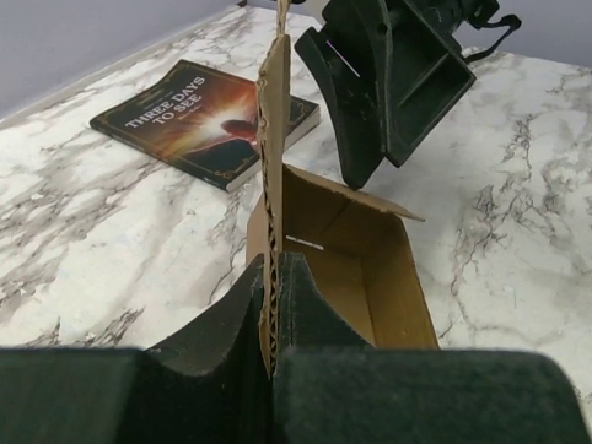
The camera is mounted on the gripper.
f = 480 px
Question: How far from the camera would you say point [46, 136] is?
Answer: 51.9 centimetres.

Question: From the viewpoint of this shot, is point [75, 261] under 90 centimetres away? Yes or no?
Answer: Yes.

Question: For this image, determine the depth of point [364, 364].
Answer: 3.3 centimetres.

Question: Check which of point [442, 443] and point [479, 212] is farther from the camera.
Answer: Point [479, 212].

